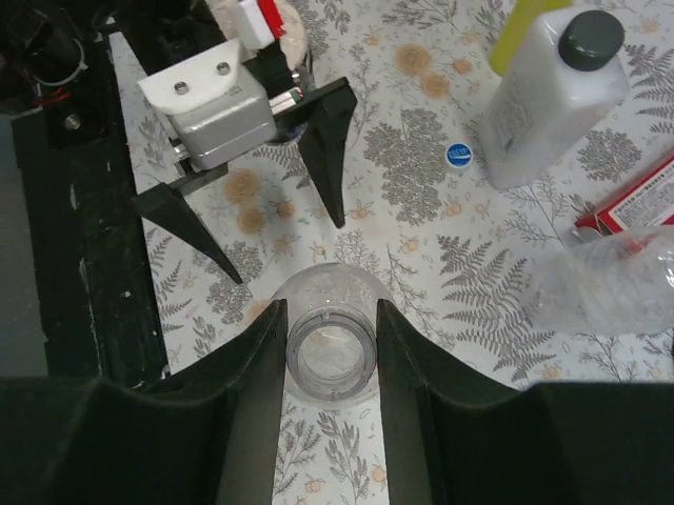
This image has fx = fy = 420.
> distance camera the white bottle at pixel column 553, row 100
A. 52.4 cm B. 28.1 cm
B. 28.1 cm
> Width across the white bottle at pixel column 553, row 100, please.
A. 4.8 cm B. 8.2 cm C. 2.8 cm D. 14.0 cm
B. 8.2 cm
